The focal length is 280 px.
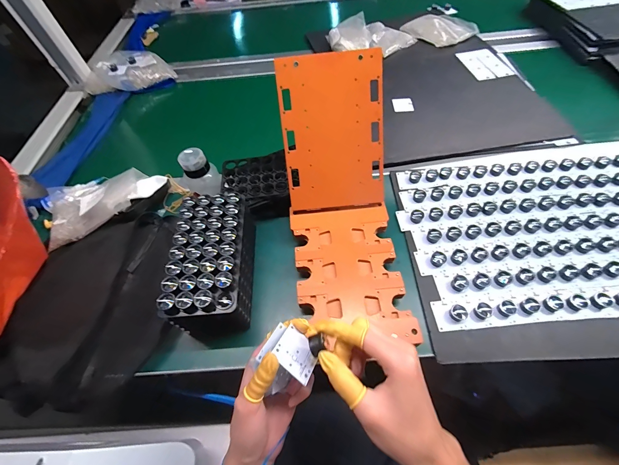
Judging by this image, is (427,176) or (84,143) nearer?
(427,176)

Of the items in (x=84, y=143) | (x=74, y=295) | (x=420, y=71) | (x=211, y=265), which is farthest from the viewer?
(x=420, y=71)

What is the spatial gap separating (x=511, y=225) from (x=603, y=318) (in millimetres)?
172

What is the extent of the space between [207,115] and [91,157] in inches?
15.83

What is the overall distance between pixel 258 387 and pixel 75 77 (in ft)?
3.51

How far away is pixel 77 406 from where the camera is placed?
1.252ft

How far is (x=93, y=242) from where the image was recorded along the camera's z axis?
0.48m

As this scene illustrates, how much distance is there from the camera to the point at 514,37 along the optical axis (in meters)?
0.84

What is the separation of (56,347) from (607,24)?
138.4 cm

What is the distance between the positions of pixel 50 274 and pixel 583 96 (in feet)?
4.21

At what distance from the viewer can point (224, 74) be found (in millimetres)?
846

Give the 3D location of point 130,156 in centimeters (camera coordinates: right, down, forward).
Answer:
(-51.7, -21.8, 79.8)

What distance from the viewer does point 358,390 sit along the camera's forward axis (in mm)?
232

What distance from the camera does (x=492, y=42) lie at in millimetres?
835

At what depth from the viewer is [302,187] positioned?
47.3 cm

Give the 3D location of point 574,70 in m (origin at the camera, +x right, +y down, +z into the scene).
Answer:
(0.730, -0.447, 0.764)

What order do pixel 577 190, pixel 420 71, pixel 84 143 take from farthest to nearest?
pixel 420 71 → pixel 84 143 → pixel 577 190

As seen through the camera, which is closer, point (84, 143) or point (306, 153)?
point (306, 153)

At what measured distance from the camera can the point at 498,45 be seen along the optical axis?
0.84 m

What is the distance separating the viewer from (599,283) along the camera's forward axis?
0.41 metres

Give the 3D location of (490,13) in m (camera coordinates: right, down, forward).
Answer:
(0.707, -0.854, 1.081)

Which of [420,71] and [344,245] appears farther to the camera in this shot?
[420,71]

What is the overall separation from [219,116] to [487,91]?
82.4cm
